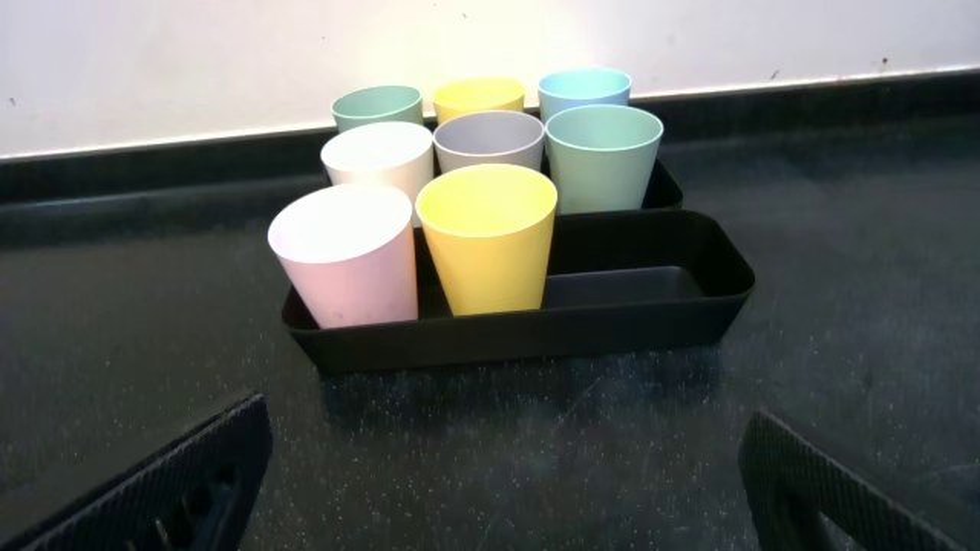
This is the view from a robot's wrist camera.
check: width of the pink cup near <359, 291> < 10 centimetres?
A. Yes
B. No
A
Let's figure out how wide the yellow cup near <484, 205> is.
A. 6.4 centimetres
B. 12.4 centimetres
A
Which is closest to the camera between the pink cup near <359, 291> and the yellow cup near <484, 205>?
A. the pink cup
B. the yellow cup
A
